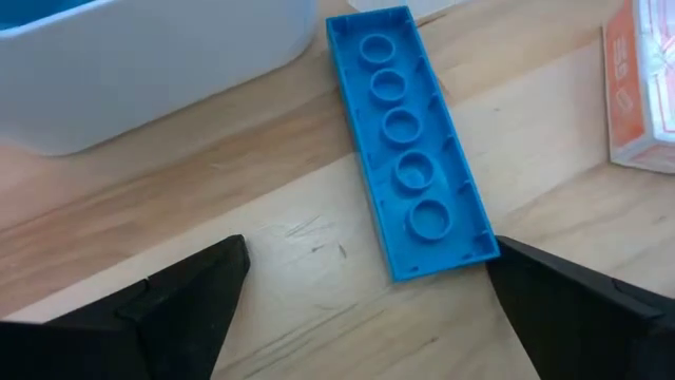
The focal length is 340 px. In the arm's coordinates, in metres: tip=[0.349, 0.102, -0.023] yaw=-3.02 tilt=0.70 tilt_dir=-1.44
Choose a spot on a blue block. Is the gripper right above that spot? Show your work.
Blue block: pixel (407, 201)
Where the gripper would land: (371, 252)
Gap right in the picture ≈ 0.010 m
Gap up in the picture ≈ 0.012 m
Picture right, in the arm's axes = (cos(yaw), sin(yaw)) = (cos(-3.02), sin(-3.02)) = (-0.993, -0.121)
Picture up, in the arm's axes = (-sin(yaw), cos(yaw)) = (0.121, -0.993)
Move = gap right × picture right + gap up × picture up = 0.010 × (-0.993, -0.121) + 0.012 × (0.121, -0.993) = (-0.008, -0.013) m
New position = tip + move = (0.349, 0.102) + (-0.008, -0.013) = (0.341, 0.089) m
Length of the move = √((-0.008)² + (-0.013)²) = 0.015 m
Lined up (within 0.02 m)? 0.015 < 0.02, so yes
